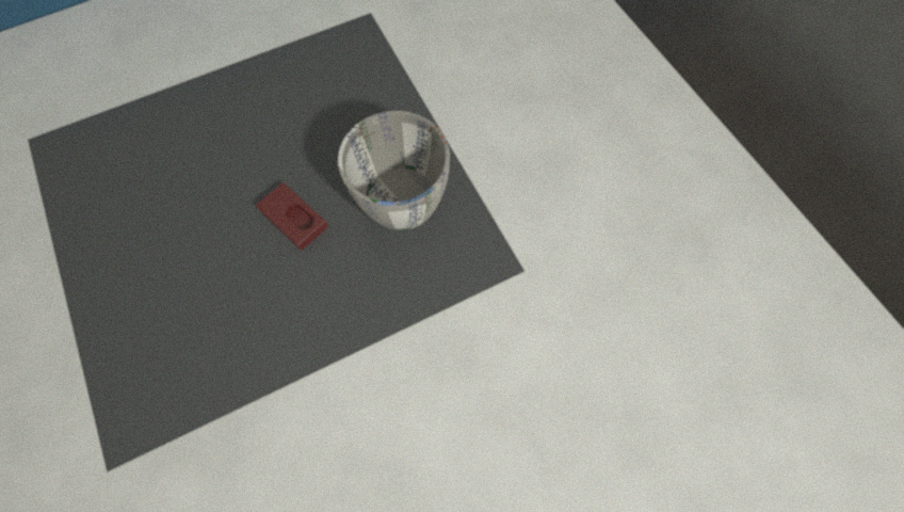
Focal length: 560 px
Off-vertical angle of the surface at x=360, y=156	9 deg
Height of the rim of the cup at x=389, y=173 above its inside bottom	2.8 inches
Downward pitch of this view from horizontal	67 deg
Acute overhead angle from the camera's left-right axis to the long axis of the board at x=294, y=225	43 deg
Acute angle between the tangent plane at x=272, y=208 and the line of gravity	90 deg
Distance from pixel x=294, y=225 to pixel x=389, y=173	4.1 inches
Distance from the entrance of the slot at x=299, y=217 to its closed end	0.4 inches
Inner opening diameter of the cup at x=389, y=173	3.5 inches
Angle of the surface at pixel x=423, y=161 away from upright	15 deg
